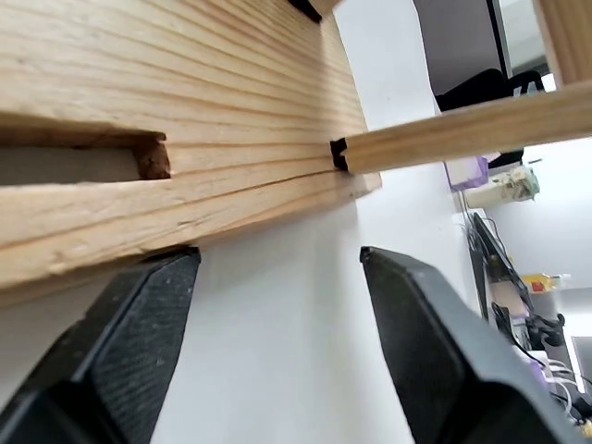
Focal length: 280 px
Prompt: Need depth of point (x=246, y=219) from the camera.
A) 0.029 m B) 0.096 m C) 0.043 m D) 0.065 m
Response: B

Prompt: In three-dimensional space, how far apart are point (x=39, y=50) and point (x=371, y=259)?
A) 0.101 m B) 0.048 m C) 0.213 m
Response: A

Prompt: Now determine: point (x=371, y=259) or point (x=39, y=50), which is farther from the camera?
A) point (x=371, y=259) B) point (x=39, y=50)
Response: A

Prompt: Looking at this photo, what's the depth of point (x=262, y=129)?
A) 0.114 m B) 0.031 m C) 0.219 m D) 0.060 m
Response: A

Prompt: How far does the camera sit from point (x=192, y=92)?
A) 0.143 m B) 0.228 m C) 0.090 m D) 0.364 m
Response: C

